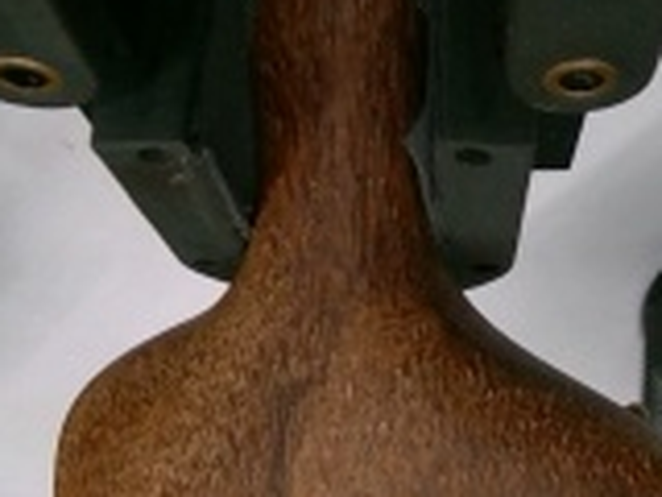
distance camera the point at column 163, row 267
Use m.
Estimated at 0.363 m.

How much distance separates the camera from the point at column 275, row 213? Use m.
Estimated at 0.095 m.

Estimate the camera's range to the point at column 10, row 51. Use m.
It's roughly 0.072 m from the lens.

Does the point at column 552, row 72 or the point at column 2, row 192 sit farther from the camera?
The point at column 2, row 192 is the farther one.

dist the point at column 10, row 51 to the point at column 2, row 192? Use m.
Somewhere around 0.309 m.

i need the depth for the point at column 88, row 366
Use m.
It's roughly 0.419 m from the lens.

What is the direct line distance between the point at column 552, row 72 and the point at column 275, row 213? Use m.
roughly 0.036 m

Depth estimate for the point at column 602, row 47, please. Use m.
The depth is 0.066 m.

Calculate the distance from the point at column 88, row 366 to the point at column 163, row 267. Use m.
That's roughly 0.084 m.

